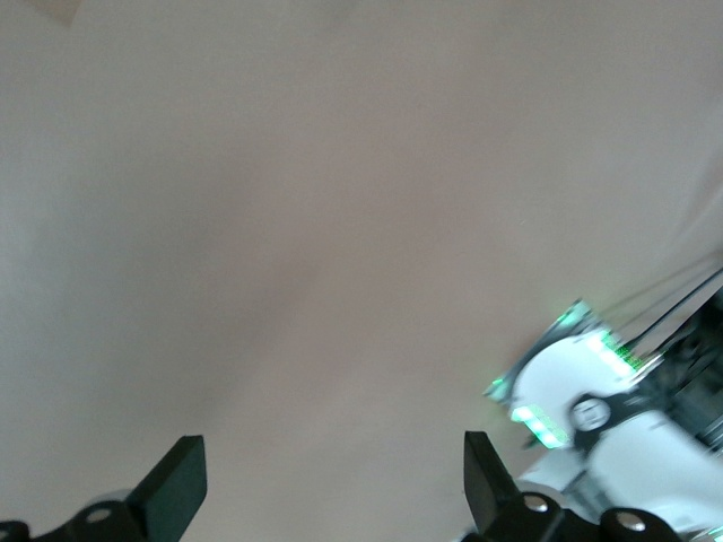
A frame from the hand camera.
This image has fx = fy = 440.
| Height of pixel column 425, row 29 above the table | 0 mm |
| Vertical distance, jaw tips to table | 287 mm |
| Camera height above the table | 396 mm |
